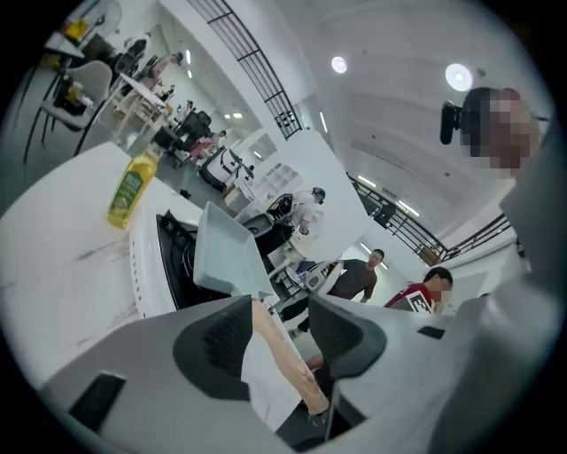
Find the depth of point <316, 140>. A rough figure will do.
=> Estimated at 3.5 metres.
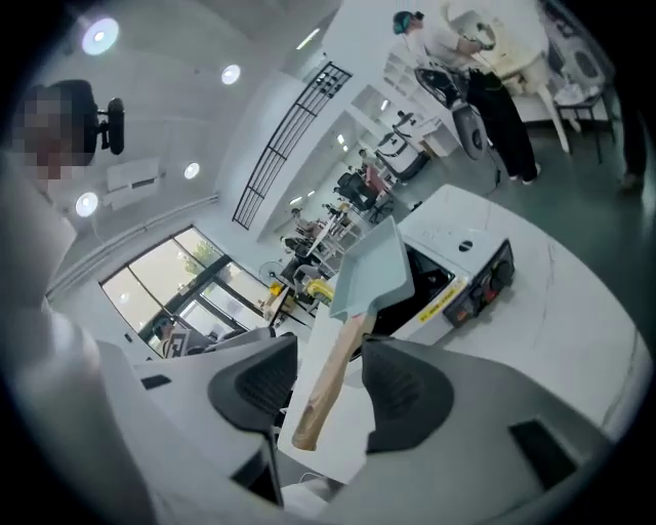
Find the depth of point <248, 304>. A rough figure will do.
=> Estimated at 4.2 metres.
